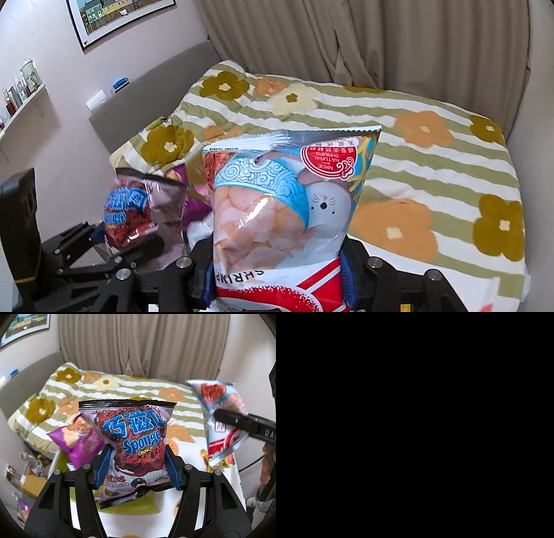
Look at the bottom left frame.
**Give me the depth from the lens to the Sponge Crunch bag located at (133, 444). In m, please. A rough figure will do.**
0.09 m

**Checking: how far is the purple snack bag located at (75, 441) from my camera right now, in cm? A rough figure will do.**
19 cm

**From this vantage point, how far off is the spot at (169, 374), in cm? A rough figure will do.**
121 cm

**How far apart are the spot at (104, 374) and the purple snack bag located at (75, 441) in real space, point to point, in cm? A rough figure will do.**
117 cm

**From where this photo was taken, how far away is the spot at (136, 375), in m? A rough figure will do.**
1.25 m

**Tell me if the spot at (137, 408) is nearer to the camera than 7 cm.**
No

